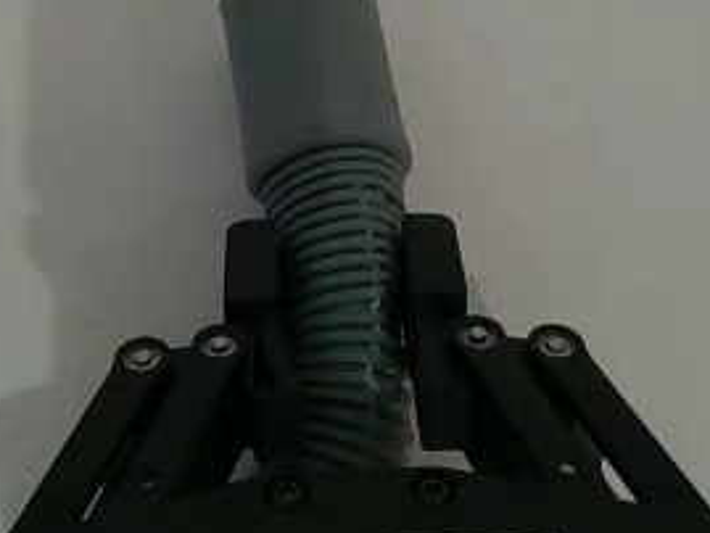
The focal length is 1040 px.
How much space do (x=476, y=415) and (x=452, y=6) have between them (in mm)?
82

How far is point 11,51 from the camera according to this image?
0.185 meters

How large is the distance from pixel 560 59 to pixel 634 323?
51mm

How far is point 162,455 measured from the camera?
13.8 centimetres

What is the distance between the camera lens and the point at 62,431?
0.545 feet

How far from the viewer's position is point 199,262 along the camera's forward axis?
0.176 m

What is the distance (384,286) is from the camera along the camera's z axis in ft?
0.536

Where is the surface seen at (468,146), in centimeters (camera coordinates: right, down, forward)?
(2.0, -2.2, 18.5)

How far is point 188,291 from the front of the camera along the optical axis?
6.85 inches

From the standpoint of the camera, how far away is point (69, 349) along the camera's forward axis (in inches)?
6.68

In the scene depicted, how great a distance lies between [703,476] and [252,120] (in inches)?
3.63

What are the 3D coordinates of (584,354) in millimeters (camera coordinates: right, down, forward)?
(33, 12, 153)

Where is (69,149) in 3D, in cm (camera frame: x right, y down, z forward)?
(-5.0, -2.1, 18.0)

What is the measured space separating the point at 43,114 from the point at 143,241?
0.101 feet

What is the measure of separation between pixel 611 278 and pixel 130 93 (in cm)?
9.0

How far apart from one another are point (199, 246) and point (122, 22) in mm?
47

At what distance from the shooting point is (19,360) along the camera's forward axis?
0.169 m

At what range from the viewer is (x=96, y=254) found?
0.574 feet
